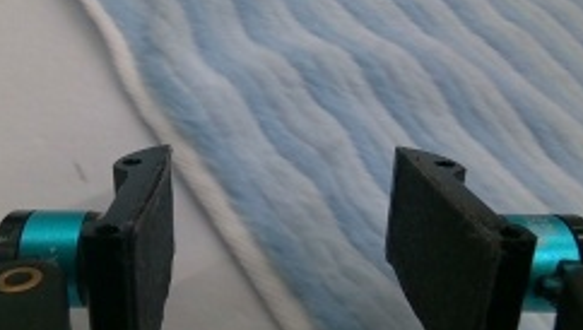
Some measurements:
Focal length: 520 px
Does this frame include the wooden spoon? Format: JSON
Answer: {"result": false}
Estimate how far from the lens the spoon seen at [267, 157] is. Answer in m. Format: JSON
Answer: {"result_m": null}
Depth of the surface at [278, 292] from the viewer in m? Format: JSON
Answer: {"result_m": 0.12}
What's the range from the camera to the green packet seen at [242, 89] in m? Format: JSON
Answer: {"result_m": null}
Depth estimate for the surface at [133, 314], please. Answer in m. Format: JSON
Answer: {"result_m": 0.07}
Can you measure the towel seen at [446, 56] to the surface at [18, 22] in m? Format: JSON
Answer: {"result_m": 0.13}
